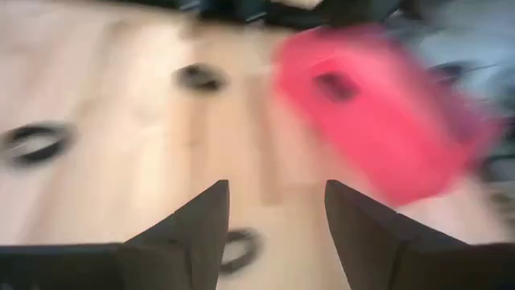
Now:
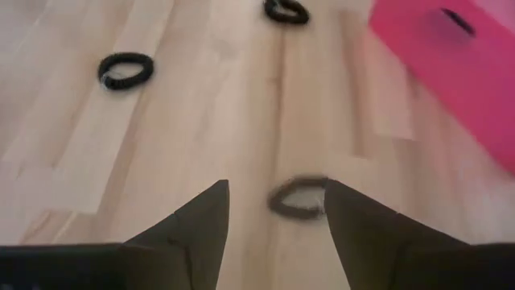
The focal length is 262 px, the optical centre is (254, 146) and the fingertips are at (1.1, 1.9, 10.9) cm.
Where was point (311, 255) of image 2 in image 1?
out of view
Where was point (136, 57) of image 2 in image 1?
[49, 128]
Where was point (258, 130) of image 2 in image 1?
[180, 192]
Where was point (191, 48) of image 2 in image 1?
[110, 116]
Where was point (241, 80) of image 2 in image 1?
[162, 145]
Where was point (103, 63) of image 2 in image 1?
[7, 138]
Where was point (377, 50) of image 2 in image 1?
[284, 110]
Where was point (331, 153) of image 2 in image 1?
[244, 207]
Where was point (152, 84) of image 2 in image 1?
[68, 154]
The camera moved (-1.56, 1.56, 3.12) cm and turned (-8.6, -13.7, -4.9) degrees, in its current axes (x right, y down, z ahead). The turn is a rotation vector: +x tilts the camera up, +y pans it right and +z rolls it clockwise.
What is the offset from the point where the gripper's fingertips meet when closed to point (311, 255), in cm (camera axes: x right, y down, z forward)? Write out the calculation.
In image 1: out of view, so can't triangulate
Estimated depth ≈ 20.2 cm
Right of the camera = (x − centre x) × depth / focal length = (311 − 254) × 20.2 / 262 = 4.4 cm
Down from the camera = (y − centre y) × depth / focal length = (255 − 146) × 20.2 / 262 = 8.4 cm
Offset = (right, down, depth) − fingertips = (4.4, 8.4, 20.2) − (1.1, 1.9, 10.9) = (3.3, 6.5, 9.3) cm
Would closing now pinch that exact spot? no
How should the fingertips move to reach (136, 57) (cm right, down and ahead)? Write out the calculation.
In image 1: (49, 128)
Lens distortion: small
With the camera's turn undone = (49, 128) rotated by (8.6, 13.7, 4.9) degrees = (135, 80)
Parallax in y = 80 − 57 = 23 px
Pixels from centre = 80 − 146 = -66 px
Depth = (focal length × move down − pixels from centre × move ahead) / parallax = (262 × 1.56 − (-66) × 3.12) / 23 = (408.72 − (-205.92)) / 23 = 614.64 / 23 = 26.7 cm
Right of the camera ≈ -12.2 cm
Down from the camera ≈ -9.1 cm
Offset = (right, down, depth) − fingertips = (-12.2, -9.1, 26.7) − (1.1, 1.9, 10.9) = (-13.3, -11.0, 15.8) cm
Would closing now pinch that exact spot? no
